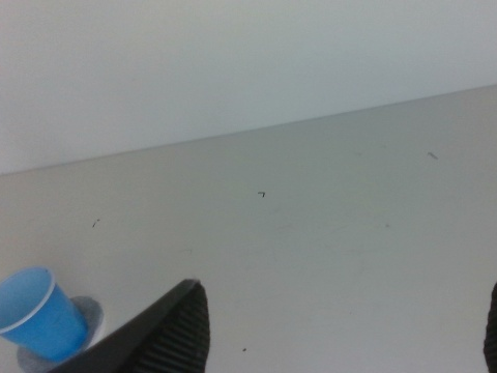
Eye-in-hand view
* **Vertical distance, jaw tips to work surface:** 266mm.
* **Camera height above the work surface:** 370mm.
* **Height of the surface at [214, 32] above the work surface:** 155mm.
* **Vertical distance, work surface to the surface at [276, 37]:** 132mm.
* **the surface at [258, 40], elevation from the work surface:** 133mm.
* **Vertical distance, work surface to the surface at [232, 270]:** 0mm.
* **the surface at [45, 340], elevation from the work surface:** 46mm.
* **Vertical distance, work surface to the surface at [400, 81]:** 35mm.
